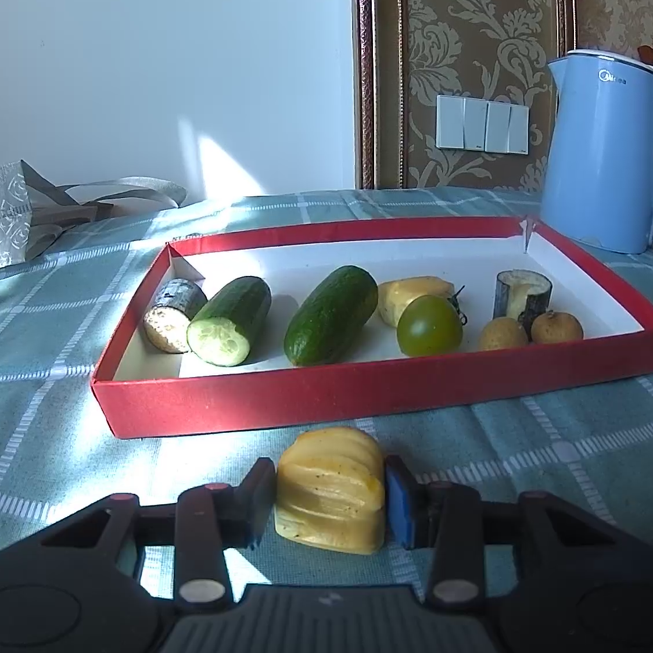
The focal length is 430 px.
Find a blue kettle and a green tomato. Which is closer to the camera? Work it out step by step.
Blue kettle: at (606, 196), depth ≈ 38.2 cm
Green tomato: at (429, 325), depth ≈ 21.2 cm
Compare the depths: 21.2 < 38.2
Closer: green tomato
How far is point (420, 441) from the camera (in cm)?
18.7
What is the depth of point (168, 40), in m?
0.515
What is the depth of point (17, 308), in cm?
30.8
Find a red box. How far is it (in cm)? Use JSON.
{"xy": [625, 340], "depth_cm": 19.1}
